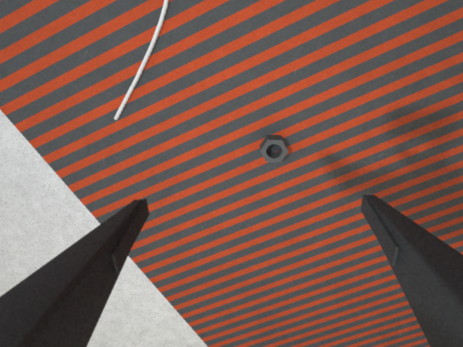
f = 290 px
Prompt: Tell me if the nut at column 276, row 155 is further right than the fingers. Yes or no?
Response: yes

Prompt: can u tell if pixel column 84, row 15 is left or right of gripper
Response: left

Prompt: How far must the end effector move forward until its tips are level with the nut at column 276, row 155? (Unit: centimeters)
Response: about 25.7 cm

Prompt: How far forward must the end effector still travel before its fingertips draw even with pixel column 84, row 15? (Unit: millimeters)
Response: about 260 mm

